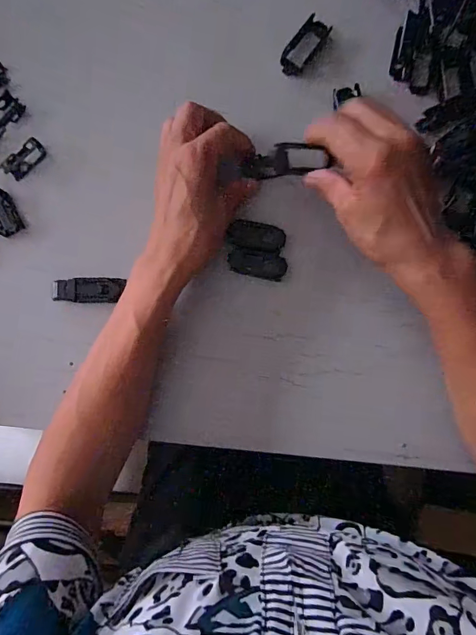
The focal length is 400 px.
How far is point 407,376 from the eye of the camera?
0.42m

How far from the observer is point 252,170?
34.7 cm

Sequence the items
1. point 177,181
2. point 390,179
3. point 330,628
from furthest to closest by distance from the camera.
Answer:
point 177,181
point 390,179
point 330,628

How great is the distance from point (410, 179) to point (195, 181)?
14.5 cm

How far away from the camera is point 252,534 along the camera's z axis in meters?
0.28

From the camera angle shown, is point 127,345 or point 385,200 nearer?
point 385,200

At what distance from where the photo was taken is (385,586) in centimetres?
23.0

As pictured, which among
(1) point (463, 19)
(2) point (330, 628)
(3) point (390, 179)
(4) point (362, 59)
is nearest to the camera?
(2) point (330, 628)

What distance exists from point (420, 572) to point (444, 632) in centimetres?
4.1

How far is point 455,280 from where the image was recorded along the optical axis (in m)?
0.29

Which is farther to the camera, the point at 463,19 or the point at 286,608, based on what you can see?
the point at 463,19

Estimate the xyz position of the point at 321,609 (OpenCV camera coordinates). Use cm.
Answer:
(4.5, 16.0, 22.1)

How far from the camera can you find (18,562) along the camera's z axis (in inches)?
9.60

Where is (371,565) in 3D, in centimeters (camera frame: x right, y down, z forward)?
(7.9, 14.8, 24.3)

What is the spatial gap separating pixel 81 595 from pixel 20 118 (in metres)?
0.39

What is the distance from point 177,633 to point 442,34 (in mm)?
469

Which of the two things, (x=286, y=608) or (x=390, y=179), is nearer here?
(x=286, y=608)

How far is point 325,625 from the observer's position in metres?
0.21

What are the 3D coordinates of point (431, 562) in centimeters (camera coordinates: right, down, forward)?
(13.3, 16.9, 28.4)

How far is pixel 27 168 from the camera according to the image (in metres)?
0.36

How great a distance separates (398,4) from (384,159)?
0.691 ft

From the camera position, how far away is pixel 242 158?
0.34 meters

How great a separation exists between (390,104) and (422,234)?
15.8cm
